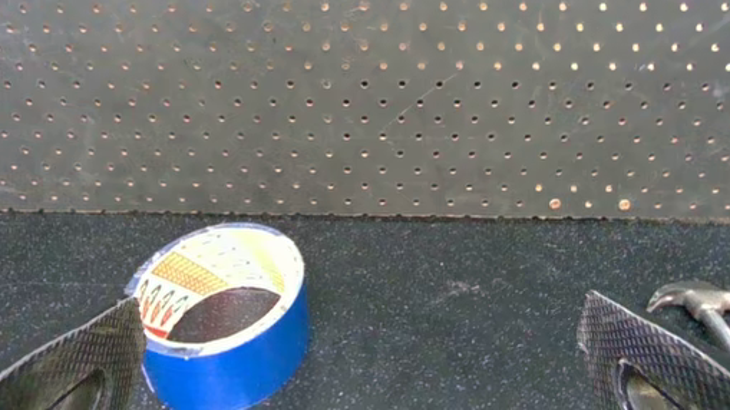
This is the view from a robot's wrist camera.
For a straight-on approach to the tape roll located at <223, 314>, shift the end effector 9 centimeters left and 15 centimeters down.
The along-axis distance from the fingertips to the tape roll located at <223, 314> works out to 13 centimeters.
